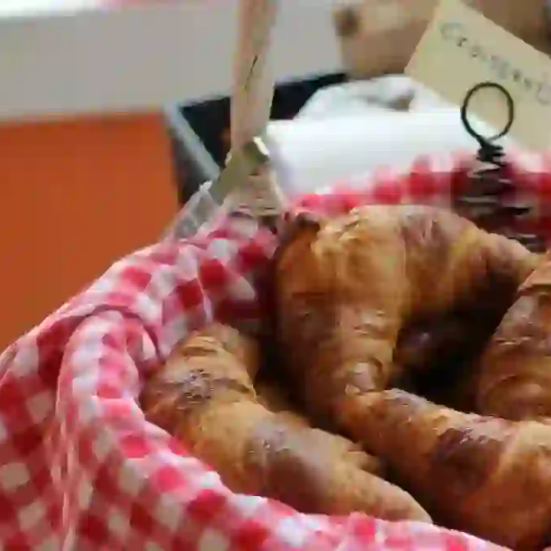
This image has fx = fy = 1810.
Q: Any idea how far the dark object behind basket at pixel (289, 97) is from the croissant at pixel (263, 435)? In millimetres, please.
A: About 443 mm
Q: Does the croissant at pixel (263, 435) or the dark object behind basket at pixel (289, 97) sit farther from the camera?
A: The dark object behind basket
